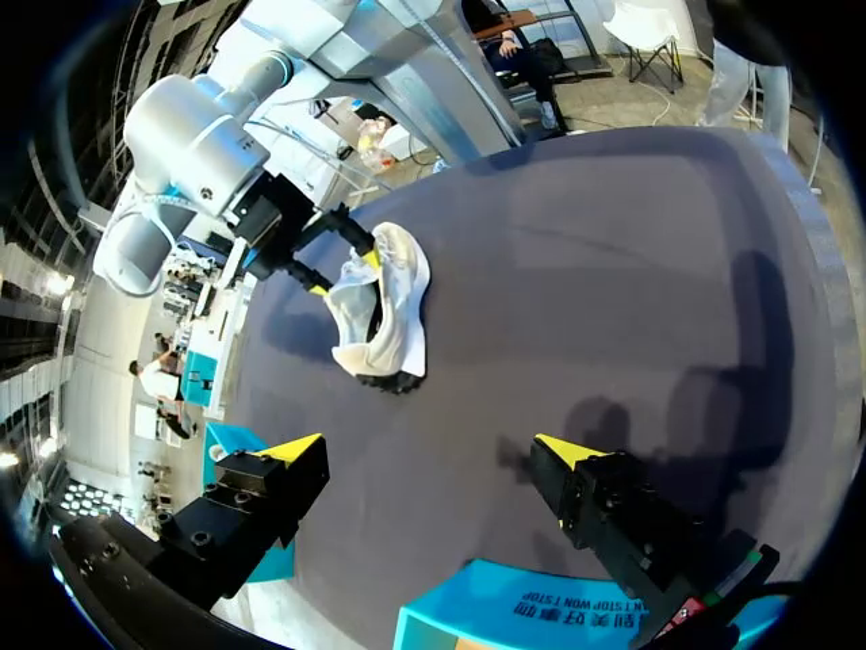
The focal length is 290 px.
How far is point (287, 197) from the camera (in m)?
0.260
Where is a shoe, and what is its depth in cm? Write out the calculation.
Position in the image: (374, 304)
Edge pixels: (325, 300), (419, 304)
Size in the image = √((419 − 325)² + (304 − 300)²) = 94 px
Physical size ≈ 13.7 cm
Depth = focal length × physical size / size in the image = 290 × 13.7 / 94 = 42.3 cm
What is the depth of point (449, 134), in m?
0.698
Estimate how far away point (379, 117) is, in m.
2.040
